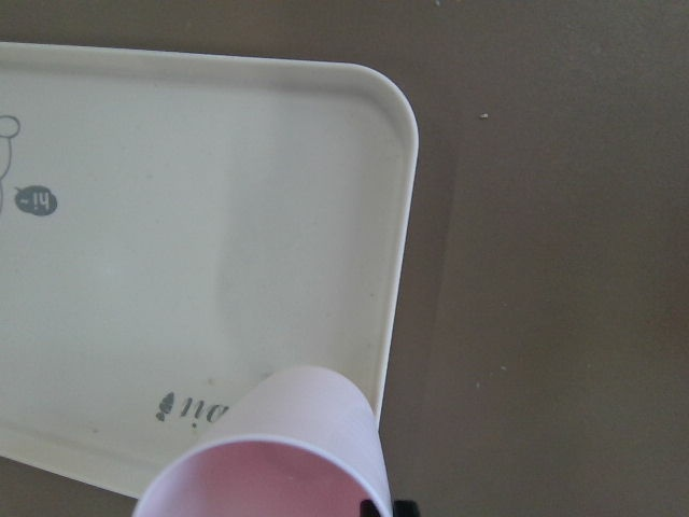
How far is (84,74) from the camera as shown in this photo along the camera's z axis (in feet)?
0.846

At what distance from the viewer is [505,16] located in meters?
0.209

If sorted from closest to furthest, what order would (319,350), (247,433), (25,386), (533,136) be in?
(247,433), (533,136), (319,350), (25,386)

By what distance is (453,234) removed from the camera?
8.66 inches

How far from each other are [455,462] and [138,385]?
0.165 meters

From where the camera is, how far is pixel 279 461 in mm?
204

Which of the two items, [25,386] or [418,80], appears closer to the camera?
[418,80]

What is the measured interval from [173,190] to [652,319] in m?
0.225

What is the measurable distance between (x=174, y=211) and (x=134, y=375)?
90 millimetres

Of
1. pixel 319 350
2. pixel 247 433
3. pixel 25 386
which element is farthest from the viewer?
pixel 25 386

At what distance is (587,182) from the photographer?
206 millimetres

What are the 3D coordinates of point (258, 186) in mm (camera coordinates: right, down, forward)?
(-42, -34, 239)

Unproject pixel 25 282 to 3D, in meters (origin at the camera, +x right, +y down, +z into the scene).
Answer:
(-0.178, 0.014, 0.275)

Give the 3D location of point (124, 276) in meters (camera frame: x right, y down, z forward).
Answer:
(-0.116, 0.010, 0.260)

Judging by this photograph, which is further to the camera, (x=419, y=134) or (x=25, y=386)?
(x=25, y=386)

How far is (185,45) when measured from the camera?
0.245m

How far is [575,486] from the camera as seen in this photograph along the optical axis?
214 mm

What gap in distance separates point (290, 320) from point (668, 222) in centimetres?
16.7

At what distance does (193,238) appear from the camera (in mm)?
249

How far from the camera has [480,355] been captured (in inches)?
8.68

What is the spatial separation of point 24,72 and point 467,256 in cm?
25.2

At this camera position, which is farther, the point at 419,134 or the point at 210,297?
the point at 210,297

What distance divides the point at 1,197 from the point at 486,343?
26.9 cm
